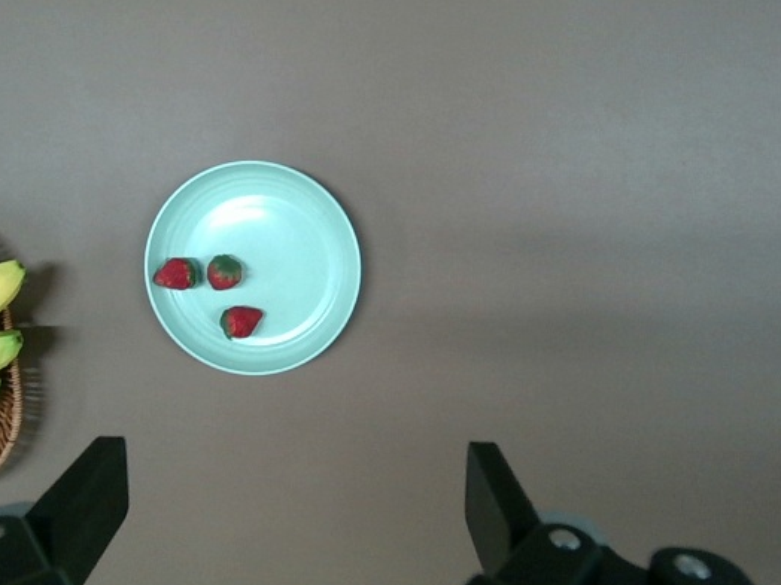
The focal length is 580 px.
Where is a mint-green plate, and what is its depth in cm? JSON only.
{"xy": [264, 213], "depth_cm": 54.6}
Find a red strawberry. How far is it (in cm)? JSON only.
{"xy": [237, 320], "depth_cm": 53.2}
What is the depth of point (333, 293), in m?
0.55
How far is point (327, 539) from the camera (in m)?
0.58
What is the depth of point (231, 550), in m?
0.59
